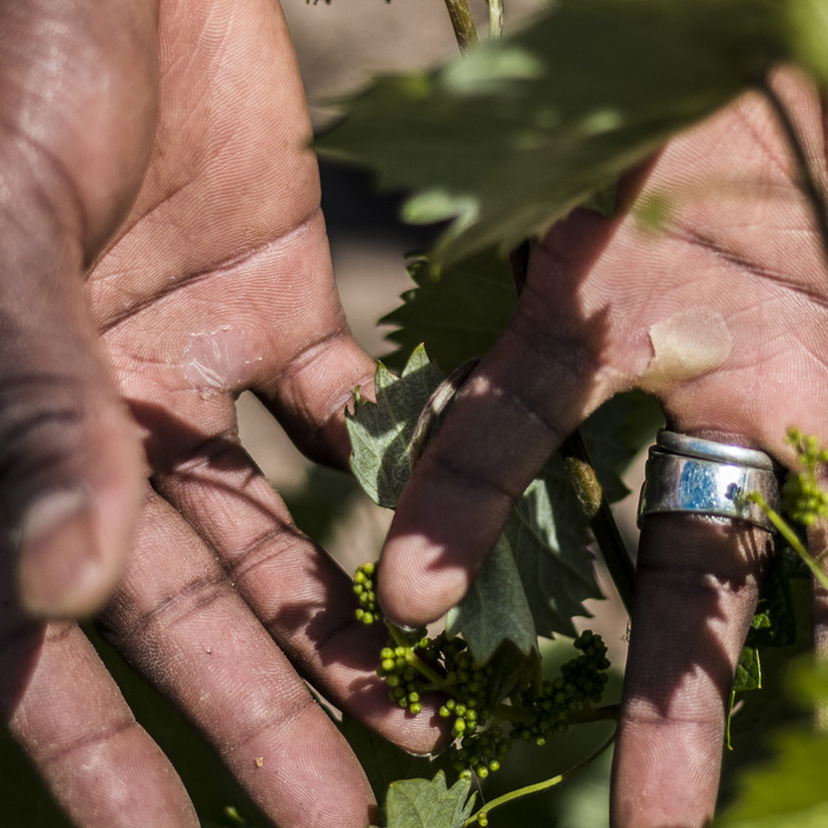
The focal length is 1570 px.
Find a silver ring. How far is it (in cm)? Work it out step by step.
Pixel: (708, 480)
Endpoints: (645, 471), (777, 488)
Size in pixels = sqrt((777 - 645)**2 + (488 - 471)**2) = 133 px
True size ~ 2.5 cm
Distance from the camera = focal length * true size / size in pixels = 1570 * 2.5 / 133 = 29.5 cm
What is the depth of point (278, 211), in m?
0.33
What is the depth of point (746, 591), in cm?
28.5
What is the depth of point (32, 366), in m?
0.23
